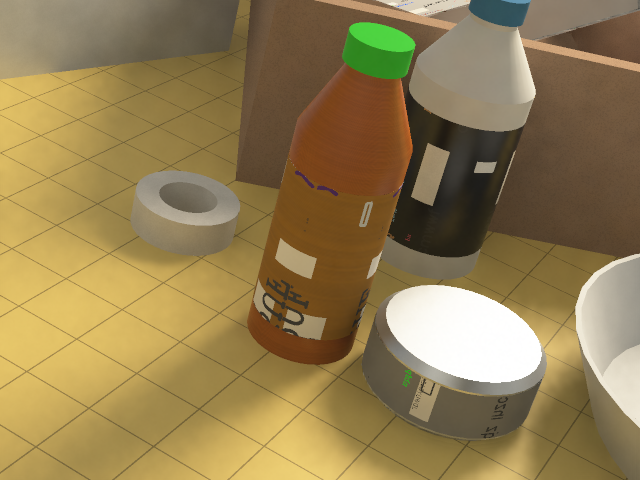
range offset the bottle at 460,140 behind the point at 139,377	9.1 centimetres
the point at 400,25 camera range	70.1 centimetres
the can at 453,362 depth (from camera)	57.7 centimetres
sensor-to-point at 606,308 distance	66.6 centimetres
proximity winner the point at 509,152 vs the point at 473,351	the point at 473,351
